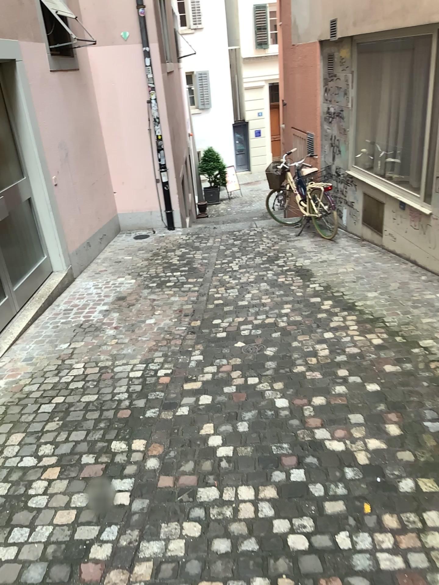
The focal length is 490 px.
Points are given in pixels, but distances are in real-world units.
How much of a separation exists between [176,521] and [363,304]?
2.73 meters

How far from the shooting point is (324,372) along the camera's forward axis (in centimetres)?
321

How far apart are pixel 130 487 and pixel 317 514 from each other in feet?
2.88

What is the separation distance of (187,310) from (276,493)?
2.55 meters

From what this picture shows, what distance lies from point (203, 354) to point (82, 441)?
48.0 inches

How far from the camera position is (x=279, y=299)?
4.61 m

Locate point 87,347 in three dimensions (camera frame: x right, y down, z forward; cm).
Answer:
(-108, 50, 401)

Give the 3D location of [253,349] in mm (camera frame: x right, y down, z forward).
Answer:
(264, 476, 3658)

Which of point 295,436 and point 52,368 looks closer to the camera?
point 295,436

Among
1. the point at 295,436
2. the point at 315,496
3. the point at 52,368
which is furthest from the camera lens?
the point at 52,368

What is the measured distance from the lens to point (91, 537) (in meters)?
2.04

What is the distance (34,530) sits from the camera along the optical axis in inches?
82.5

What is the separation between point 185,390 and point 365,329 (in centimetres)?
151

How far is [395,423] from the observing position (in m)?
2.63

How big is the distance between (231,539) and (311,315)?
2423 mm

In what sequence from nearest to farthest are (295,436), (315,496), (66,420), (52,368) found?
(315,496)
(295,436)
(66,420)
(52,368)

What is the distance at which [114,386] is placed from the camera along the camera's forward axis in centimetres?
333

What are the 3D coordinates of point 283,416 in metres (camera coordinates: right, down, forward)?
(0.37, 0.74, 2.79)

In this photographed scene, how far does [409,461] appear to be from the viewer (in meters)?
2.35

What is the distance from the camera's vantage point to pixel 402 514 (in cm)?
206

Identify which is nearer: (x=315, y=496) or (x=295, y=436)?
(x=315, y=496)

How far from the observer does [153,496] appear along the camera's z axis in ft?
7.40
